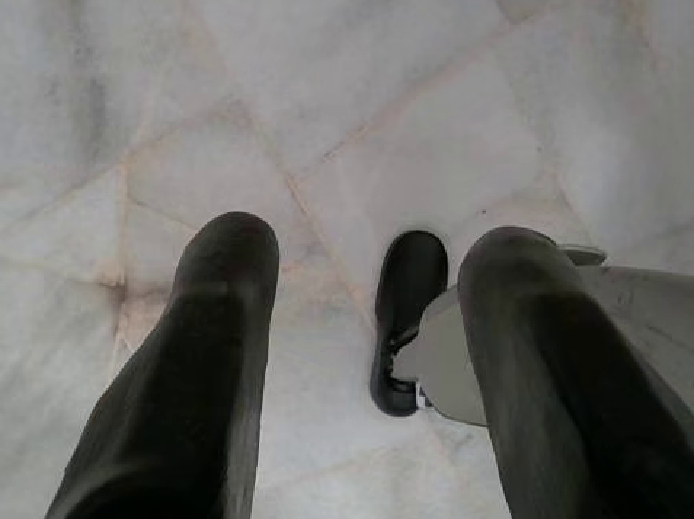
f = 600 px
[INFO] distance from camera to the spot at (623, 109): 25 inches
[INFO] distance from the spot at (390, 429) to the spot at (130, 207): 15 inches
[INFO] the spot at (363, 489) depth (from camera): 26 inches
